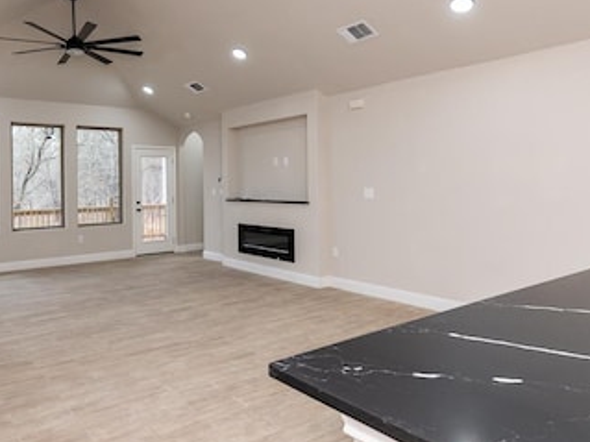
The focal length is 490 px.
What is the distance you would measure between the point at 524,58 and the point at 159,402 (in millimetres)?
4202

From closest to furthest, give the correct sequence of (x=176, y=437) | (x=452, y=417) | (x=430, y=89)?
1. (x=452, y=417)
2. (x=176, y=437)
3. (x=430, y=89)

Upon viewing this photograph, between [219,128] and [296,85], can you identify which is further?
[219,128]

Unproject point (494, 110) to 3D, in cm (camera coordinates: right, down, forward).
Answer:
(183, -107, 492)

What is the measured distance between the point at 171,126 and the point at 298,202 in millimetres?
3779

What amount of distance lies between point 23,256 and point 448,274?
6073mm

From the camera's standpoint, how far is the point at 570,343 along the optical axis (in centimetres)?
143

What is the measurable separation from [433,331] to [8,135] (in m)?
7.49

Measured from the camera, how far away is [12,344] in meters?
3.97

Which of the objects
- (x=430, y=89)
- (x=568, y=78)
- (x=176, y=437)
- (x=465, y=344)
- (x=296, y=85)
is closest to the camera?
(x=465, y=344)

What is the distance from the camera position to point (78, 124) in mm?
7788

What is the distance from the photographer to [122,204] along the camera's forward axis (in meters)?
8.46

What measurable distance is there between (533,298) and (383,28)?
354cm

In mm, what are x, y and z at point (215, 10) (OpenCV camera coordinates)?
(-877, -2300, 5095)

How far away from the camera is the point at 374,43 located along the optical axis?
4.99 meters

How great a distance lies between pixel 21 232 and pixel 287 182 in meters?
4.23

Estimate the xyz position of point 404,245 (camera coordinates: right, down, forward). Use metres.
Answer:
(1.15, 0.23, 5.71)

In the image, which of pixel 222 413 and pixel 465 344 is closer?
pixel 465 344

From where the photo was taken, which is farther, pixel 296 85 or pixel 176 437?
pixel 296 85

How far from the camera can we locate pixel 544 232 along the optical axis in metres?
4.73

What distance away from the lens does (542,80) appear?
4.61 meters

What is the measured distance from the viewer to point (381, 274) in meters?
5.97

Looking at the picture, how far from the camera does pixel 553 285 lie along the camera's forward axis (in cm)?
209
